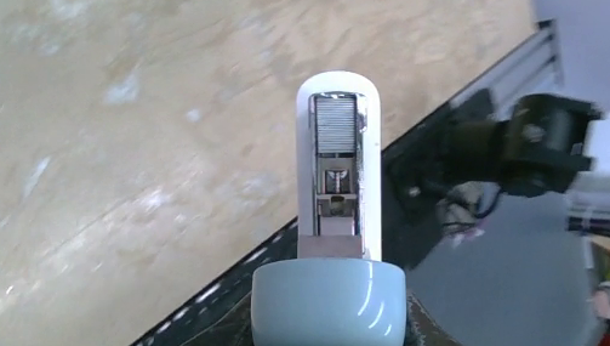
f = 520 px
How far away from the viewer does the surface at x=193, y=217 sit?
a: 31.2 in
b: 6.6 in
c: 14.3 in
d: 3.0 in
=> c: 14.3 in
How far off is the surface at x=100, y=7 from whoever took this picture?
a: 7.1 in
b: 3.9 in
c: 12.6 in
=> c: 12.6 in
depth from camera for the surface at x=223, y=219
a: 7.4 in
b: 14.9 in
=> b: 14.9 in
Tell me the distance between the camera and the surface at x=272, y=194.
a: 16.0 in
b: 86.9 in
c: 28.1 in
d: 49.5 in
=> a: 16.0 in
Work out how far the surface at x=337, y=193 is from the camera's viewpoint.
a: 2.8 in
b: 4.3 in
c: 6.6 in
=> c: 6.6 in
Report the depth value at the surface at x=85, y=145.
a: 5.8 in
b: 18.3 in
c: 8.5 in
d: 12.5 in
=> d: 12.5 in
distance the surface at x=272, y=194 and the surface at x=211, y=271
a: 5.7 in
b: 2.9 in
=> b: 2.9 in
